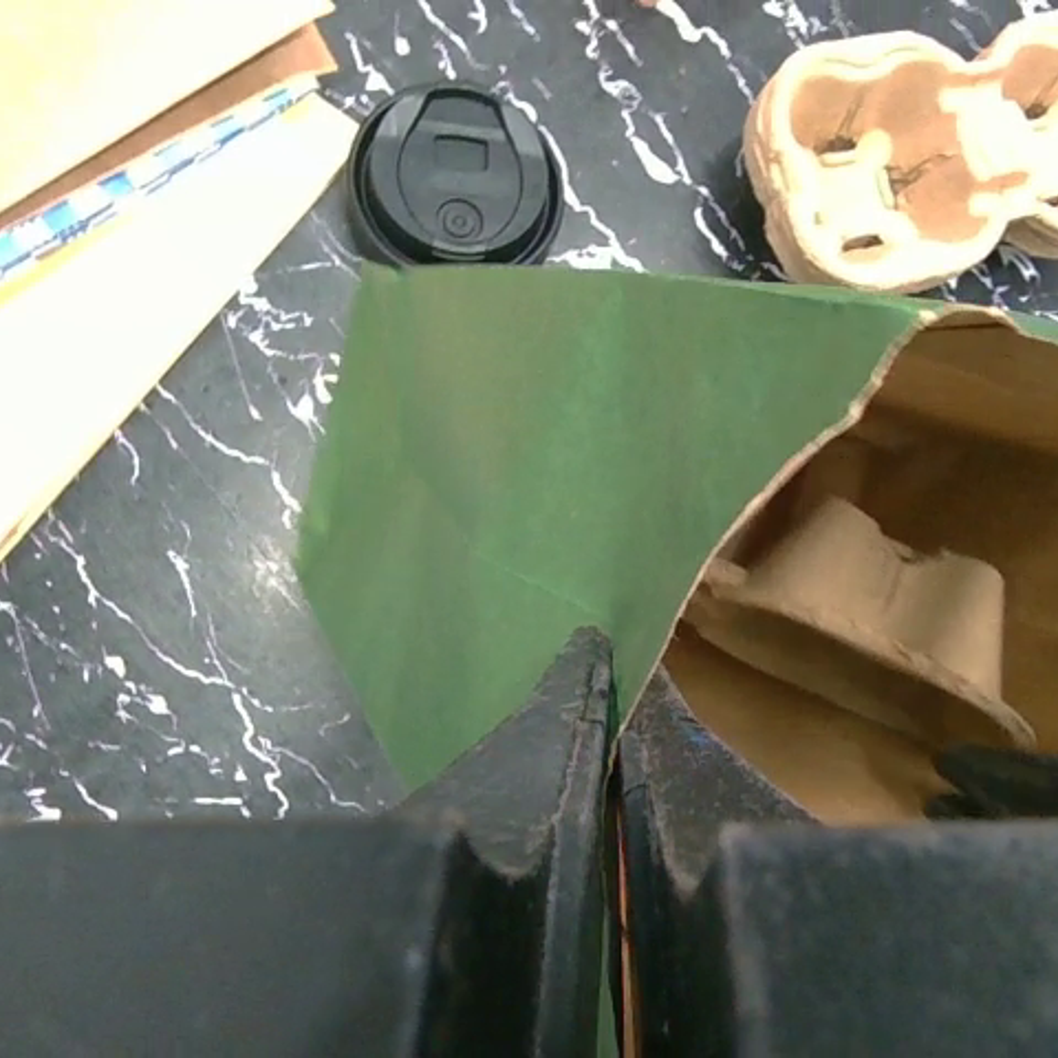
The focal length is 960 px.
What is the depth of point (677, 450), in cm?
12.5
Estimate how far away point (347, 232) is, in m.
0.40
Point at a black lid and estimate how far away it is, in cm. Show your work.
Location: (452, 181)
Edges: (349, 173), (556, 173)
Apparent span = 556 - 349 = 207 px
Physical span ≈ 8.2 cm
Depth = focal length * physical span / apparent span = 960 * 8.2 / 207 = 38.0 cm
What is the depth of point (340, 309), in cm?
40.0
